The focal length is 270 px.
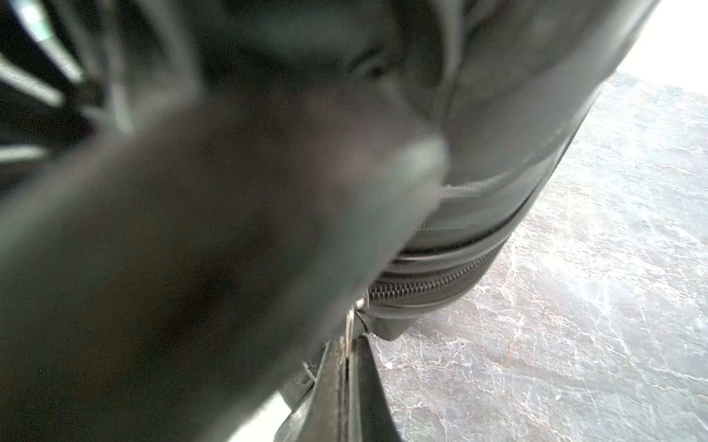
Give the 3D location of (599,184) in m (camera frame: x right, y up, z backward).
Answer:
(0.252, 0.035, -0.279)

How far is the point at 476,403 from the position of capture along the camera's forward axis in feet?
0.59

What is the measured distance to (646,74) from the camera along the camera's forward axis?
0.39 m

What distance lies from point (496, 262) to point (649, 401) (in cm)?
11.6

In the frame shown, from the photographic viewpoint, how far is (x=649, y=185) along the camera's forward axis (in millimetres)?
280

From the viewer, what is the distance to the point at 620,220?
256 mm

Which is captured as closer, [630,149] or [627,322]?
[627,322]

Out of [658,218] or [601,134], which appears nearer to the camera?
[658,218]

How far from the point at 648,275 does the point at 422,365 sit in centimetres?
20.7

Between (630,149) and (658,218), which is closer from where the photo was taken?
(658,218)

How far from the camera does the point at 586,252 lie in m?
0.24

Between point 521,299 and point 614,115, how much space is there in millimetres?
297

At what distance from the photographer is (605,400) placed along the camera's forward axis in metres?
0.18

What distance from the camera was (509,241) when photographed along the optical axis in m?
0.24

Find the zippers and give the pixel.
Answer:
[425,284]

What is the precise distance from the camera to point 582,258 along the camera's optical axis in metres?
0.23

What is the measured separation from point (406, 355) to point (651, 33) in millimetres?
545

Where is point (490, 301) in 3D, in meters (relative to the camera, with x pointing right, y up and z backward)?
(0.106, -0.058, -0.214)
